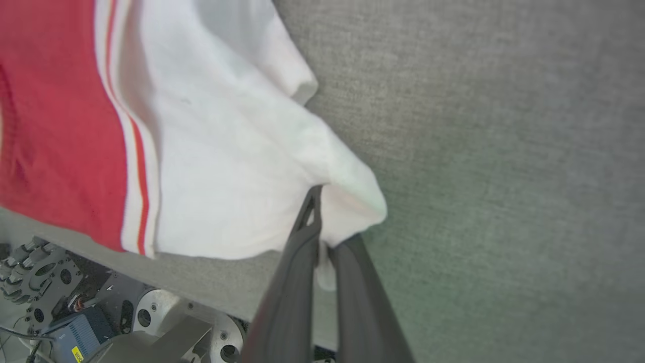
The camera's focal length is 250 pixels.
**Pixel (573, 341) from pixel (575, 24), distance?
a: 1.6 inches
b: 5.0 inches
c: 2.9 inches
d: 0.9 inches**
b

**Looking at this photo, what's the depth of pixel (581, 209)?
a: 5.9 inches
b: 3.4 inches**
b

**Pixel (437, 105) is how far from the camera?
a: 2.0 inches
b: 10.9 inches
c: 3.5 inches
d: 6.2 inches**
c

